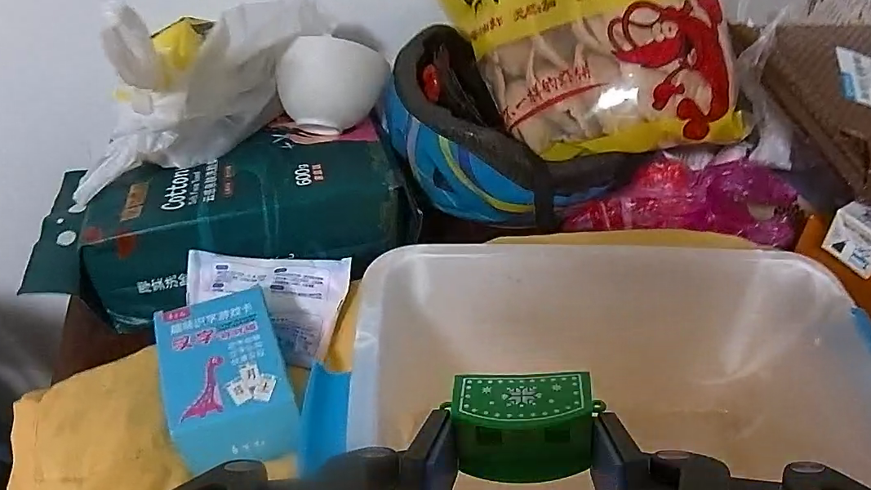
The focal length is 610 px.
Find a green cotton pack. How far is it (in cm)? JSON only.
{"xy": [237, 214], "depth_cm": 40.2}
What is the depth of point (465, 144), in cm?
44.3
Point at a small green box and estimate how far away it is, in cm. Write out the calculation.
Location: (523, 422)
Edges: (453, 430), (593, 426)
Span in pixels = sqrt((593 - 453)^2 + (430 - 426)^2) = 140 px
True span ≈ 3.2 cm
Distance = focal length * true span / span in pixels = 610 * 3.2 / 140 = 13.9 cm
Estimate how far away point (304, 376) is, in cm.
38.6
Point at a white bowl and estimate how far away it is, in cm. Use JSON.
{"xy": [327, 76], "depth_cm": 43.7}
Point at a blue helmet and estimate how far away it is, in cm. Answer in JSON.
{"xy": [457, 167], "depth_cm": 46.1}
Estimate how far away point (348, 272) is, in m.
0.423
